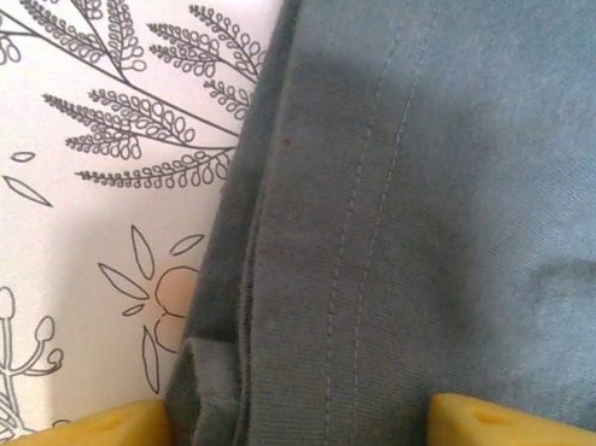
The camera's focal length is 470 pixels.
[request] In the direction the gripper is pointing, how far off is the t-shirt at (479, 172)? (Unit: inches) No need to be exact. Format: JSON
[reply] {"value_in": 1}
